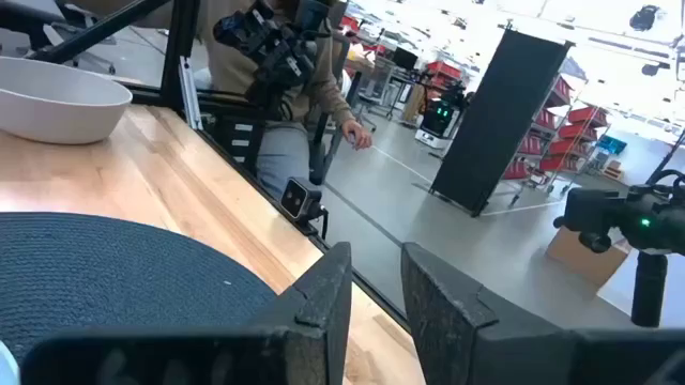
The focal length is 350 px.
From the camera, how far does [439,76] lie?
385.2 centimetres

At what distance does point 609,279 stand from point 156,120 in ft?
9.98

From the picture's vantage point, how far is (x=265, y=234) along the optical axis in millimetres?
417

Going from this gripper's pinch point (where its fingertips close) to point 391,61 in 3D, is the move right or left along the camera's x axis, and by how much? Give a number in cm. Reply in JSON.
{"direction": "right", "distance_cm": 50.0}

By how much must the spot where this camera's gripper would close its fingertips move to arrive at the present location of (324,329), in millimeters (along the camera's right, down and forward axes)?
(-14, 3, -53)

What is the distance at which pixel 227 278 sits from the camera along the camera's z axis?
1.053ft

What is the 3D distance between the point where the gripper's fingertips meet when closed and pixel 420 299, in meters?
0.03

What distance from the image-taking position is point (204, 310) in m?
0.28

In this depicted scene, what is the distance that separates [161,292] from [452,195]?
286.5 centimetres

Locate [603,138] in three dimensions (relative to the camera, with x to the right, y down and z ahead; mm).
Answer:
(2635, -589, 3516)

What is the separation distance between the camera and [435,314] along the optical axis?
0.243 ft

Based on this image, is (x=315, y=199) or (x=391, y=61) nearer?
(x=315, y=199)

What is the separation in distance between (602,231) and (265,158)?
68.5cm

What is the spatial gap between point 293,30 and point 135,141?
1.337 feet

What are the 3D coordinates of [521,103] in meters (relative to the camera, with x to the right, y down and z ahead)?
(1.280, -0.675, 2.507)

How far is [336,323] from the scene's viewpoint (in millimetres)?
67

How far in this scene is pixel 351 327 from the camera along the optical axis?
0.32 m

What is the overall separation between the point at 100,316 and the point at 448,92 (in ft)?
13.03

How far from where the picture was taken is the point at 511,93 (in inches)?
100.28

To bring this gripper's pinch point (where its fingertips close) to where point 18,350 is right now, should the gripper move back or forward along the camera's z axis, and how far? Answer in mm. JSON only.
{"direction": "forward", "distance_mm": 95}

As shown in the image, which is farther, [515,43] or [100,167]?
[515,43]

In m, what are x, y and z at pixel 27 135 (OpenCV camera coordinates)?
(-0.377, -0.072, 0.406)

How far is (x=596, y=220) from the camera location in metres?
0.41

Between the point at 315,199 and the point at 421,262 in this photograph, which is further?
the point at 315,199

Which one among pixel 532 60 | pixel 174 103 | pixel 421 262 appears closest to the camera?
pixel 421 262

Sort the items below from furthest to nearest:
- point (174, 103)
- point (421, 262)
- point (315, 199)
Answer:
point (174, 103) > point (315, 199) > point (421, 262)

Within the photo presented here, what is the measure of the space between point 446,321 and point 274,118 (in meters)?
0.83
